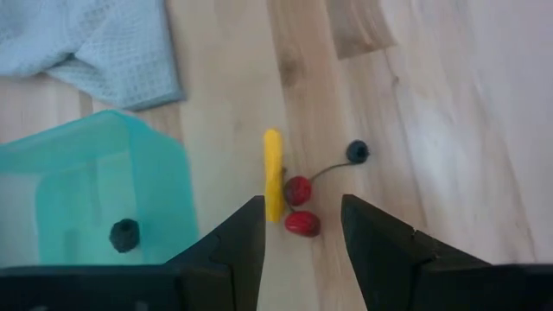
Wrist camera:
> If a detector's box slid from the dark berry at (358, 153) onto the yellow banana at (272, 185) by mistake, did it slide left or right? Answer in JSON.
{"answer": "left"}
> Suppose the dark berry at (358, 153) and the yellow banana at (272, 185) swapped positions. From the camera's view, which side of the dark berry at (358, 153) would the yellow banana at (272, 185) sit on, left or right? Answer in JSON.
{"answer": "right"}
